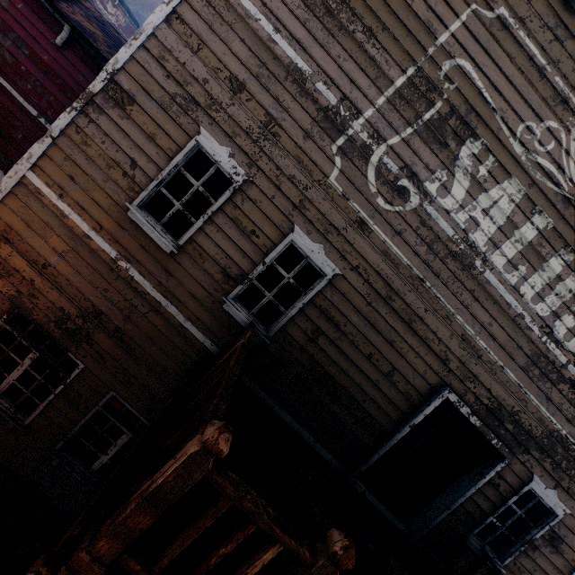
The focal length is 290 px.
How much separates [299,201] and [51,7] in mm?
7666

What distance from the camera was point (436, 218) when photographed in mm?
4504

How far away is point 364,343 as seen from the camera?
186 inches

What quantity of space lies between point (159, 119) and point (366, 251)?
3689mm

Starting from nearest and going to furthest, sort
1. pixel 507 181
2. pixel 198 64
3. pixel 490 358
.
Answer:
pixel 198 64
pixel 507 181
pixel 490 358

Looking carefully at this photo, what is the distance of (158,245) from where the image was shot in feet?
14.7

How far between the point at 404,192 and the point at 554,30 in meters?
3.14

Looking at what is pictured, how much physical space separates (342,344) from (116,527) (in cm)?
367

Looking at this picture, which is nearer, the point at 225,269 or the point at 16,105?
the point at 225,269

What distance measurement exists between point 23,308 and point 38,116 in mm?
5361

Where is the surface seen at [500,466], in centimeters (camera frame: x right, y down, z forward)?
(364, 306, 490)

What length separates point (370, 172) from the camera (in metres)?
4.41

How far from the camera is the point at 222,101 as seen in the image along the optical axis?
4242mm

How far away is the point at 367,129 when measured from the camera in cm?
435

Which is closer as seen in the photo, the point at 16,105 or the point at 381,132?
the point at 381,132

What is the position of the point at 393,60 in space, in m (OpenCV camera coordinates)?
(1.56, -3.35, 4.25)

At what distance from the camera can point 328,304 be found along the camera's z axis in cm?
464

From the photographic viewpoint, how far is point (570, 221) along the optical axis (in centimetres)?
456

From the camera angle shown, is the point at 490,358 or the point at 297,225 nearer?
the point at 297,225

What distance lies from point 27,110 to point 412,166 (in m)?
8.87

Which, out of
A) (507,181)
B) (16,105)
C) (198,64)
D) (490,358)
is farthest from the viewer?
(16,105)

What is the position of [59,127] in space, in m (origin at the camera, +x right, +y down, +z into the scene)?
(-3.35, -2.36, 4.22)

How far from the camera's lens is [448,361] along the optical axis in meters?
4.79
